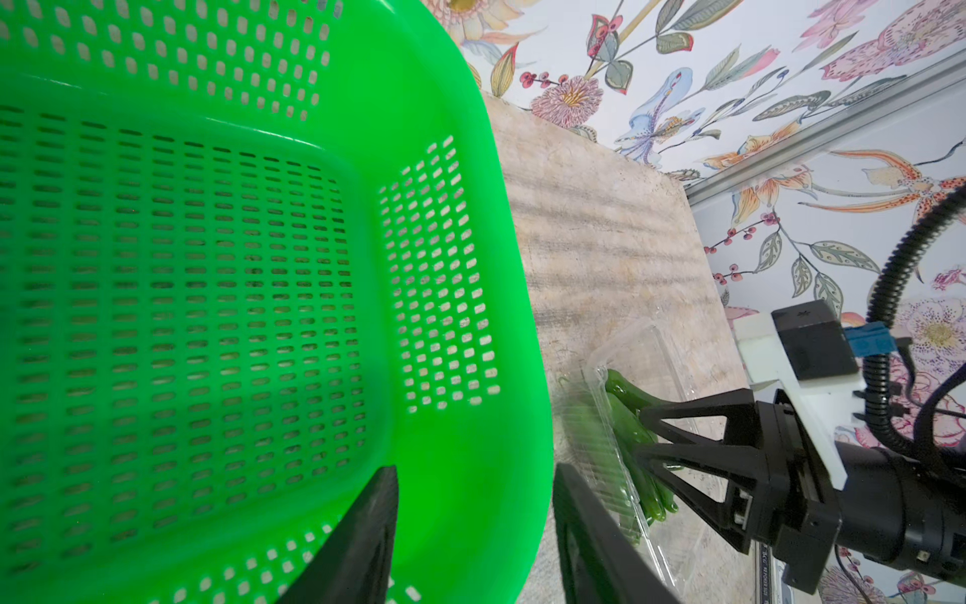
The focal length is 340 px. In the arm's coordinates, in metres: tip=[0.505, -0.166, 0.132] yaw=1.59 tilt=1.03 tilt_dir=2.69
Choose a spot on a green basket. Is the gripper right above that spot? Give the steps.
Green basket: pixel (266, 317)
Spot straight below the gripper: (349, 467)
Gap right in the image ~ -0.053 m
Gap up in the image ~ 0.067 m
Image right, in the arm's axes = (cos(yaw), sin(yaw)) = (cos(1.59), sin(1.59)) = (-0.019, 1.000)
Image up, in the arm's axes = (-sin(yaw), cos(yaw)) = (-1.000, -0.019)
Move = gap right * image right + gap up * image up = -0.053 * (-0.019, 1.000) + 0.067 * (-1.000, -0.019) = (-0.066, -0.054) m
Goal = tip + move = (0.505, -0.166) + (-0.066, -0.054) = (0.439, -0.220) m
Distance to move = sqrt((-0.066)**2 + (-0.054)**2) = 0.085 m
Lined up (within 0.02 m)? 0.085 >= 0.02, so no
